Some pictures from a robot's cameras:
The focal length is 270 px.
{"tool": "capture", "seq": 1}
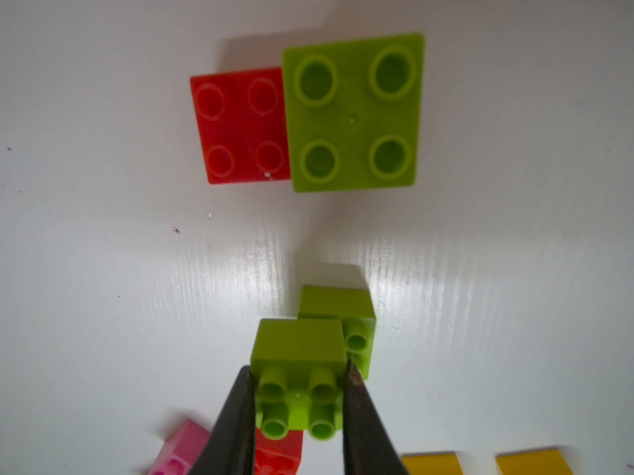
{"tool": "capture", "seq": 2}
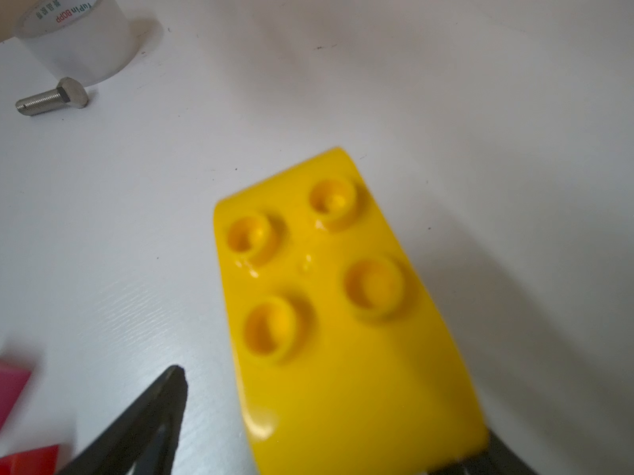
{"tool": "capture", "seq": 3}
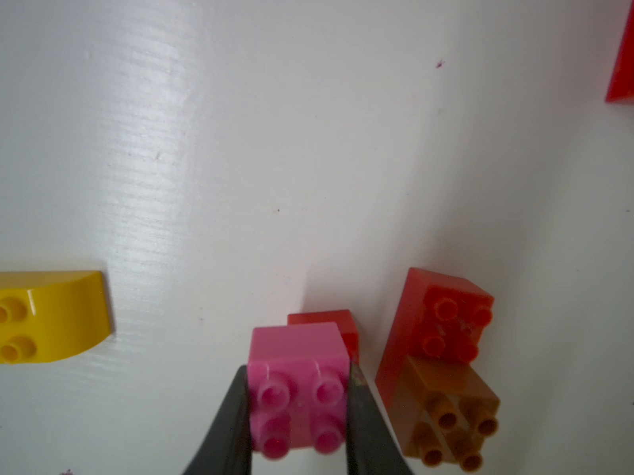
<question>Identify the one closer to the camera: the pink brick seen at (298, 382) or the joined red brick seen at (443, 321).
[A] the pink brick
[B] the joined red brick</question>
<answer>A</answer>
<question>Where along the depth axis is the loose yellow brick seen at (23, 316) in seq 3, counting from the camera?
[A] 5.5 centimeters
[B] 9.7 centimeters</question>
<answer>B</answer>
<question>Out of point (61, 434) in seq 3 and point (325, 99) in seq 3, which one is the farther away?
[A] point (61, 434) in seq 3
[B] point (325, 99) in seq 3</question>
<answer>A</answer>
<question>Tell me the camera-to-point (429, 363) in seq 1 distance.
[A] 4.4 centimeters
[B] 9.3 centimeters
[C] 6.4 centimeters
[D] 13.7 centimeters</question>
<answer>D</answer>
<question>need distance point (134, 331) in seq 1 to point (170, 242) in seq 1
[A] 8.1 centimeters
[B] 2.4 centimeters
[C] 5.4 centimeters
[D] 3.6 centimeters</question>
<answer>C</answer>
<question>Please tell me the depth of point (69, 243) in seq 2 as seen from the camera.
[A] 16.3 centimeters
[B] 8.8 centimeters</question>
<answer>A</answer>
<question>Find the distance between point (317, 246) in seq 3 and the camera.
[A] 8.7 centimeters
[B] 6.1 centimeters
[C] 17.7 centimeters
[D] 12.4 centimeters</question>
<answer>D</answer>
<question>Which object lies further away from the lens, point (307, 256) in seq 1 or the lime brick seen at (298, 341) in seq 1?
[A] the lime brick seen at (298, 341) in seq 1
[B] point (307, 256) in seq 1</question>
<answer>B</answer>
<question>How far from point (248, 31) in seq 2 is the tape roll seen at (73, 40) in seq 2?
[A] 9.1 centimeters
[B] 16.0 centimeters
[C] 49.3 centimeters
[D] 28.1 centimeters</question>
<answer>B</answer>
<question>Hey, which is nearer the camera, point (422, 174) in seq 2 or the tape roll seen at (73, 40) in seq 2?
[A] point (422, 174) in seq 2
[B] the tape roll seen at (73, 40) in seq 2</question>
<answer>A</answer>
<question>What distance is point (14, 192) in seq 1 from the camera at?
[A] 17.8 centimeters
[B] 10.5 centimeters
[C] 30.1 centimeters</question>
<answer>B</answer>
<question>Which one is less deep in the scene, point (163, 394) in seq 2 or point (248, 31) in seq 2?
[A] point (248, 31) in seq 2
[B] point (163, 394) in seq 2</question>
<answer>B</answer>
